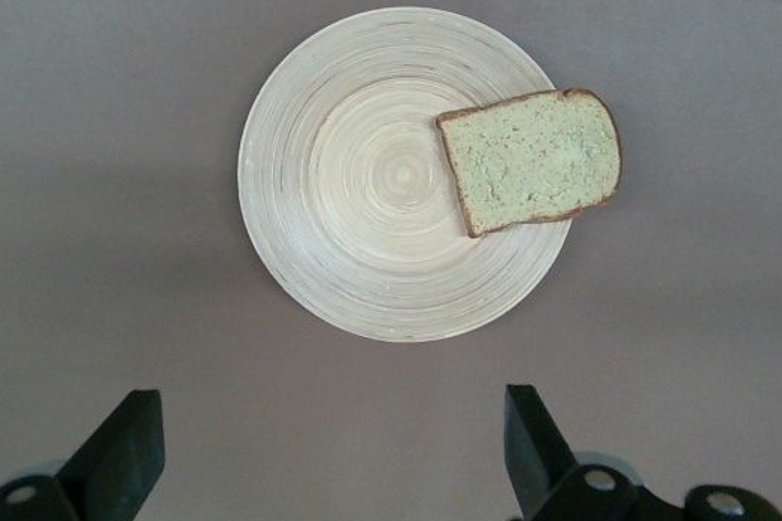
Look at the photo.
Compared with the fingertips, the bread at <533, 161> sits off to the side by 0.146m right.
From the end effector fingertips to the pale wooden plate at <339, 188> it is 0.384m.
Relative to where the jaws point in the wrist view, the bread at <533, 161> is 0.048m up.
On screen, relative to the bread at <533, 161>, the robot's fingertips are lower.
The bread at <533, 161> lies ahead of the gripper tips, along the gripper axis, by 0.333m.
